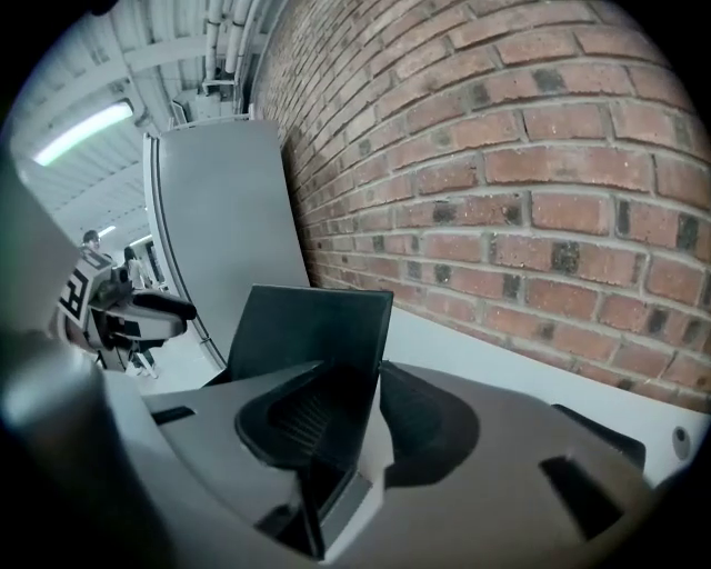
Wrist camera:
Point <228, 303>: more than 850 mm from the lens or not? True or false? False.
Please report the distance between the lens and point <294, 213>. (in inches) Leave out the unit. 32.8
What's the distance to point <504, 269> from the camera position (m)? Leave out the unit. 0.206
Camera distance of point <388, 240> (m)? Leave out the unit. 0.384
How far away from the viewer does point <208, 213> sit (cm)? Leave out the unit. 46.1
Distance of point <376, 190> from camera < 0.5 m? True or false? True.
